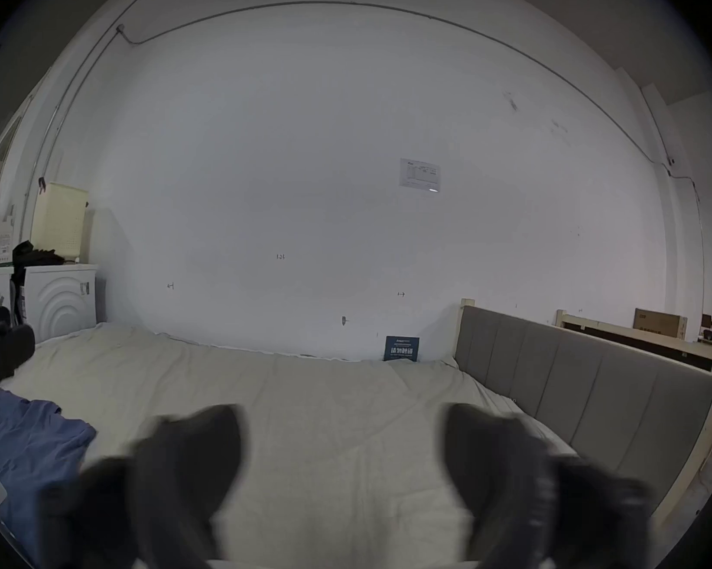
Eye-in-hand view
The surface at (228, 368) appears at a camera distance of 81.6 cm.
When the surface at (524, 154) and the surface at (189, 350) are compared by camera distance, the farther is the surface at (524, 154).
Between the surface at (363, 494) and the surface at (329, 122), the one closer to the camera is the surface at (363, 494).
